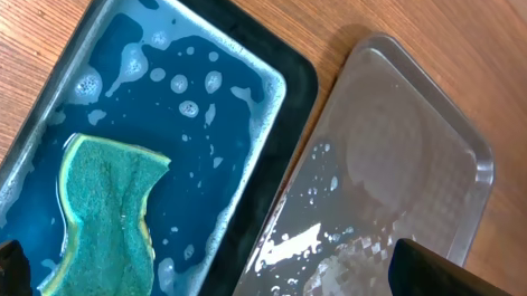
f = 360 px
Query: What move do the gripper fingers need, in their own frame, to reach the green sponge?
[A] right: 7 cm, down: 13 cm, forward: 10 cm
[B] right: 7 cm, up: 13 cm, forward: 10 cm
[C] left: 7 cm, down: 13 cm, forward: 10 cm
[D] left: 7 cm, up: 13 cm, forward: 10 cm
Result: C
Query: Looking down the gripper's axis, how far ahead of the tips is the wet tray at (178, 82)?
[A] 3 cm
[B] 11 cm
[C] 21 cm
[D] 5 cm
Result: C
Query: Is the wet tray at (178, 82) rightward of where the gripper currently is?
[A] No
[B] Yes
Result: A
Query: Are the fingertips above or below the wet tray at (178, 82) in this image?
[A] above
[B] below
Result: B
